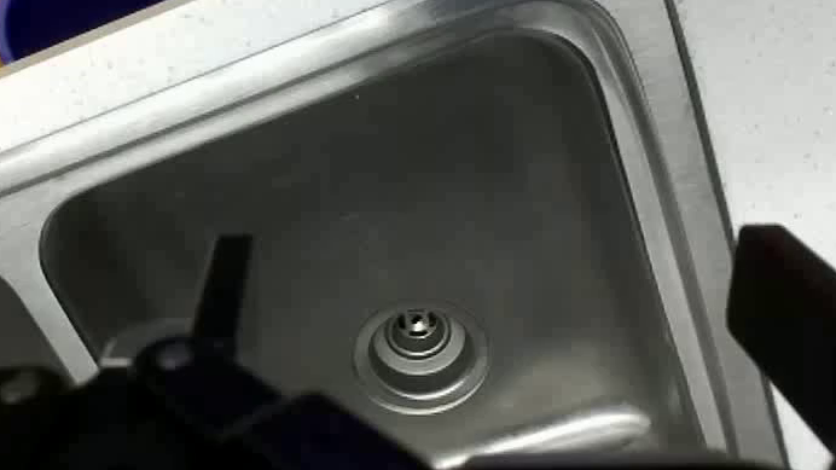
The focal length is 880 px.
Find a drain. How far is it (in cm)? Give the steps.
Position in the image: (419, 352)
Endpoints: (354, 358), (486, 358)
Apparent size = 486 − 354 = 132 px
Real size ≈ 11.1 cm
Distance from the camera = focal length × real size ÷ apparent size = 880 × 11.1 ÷ 132 = 74.0 cm
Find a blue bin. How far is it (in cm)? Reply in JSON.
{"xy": [44, 1], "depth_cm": 91.3}
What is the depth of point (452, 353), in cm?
74.1
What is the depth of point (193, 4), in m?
0.481
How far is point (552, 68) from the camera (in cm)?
55.2
